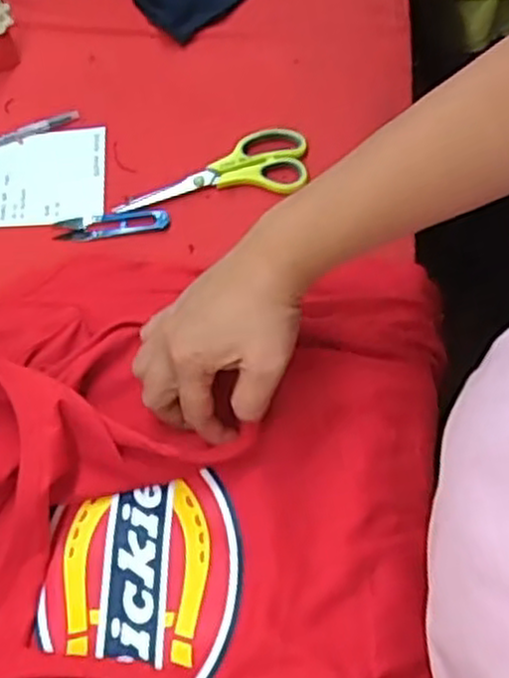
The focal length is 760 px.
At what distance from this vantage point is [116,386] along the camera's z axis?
58.1 cm

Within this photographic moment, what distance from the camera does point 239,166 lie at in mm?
695

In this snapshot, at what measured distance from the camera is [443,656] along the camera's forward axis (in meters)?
0.438

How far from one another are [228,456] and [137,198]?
0.267 meters

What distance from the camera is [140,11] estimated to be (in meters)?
0.805

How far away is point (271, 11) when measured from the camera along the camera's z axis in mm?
808

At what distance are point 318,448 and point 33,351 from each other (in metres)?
0.226

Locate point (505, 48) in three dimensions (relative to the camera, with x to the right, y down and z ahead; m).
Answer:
(0.145, -0.168, 0.436)

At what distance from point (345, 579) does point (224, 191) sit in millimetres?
348

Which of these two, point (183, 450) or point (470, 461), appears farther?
point (183, 450)

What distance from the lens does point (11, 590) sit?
1.680ft

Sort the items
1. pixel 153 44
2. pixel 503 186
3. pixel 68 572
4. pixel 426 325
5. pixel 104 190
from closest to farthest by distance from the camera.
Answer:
pixel 503 186 < pixel 68 572 < pixel 426 325 < pixel 104 190 < pixel 153 44

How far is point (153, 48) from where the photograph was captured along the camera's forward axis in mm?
772

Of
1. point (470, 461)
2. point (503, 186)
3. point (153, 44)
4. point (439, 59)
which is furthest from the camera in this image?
point (439, 59)

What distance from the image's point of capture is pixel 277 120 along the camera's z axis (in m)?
0.735

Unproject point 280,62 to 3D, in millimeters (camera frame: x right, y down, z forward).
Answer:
(28, -288, 772)

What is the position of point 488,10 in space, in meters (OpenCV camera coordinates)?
(0.353, -0.496, 1.133)

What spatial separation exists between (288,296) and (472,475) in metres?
0.152

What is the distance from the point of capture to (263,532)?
0.542 metres

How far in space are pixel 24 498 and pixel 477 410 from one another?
0.967 feet

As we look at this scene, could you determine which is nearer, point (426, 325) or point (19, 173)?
point (426, 325)

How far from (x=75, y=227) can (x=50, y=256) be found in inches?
1.66
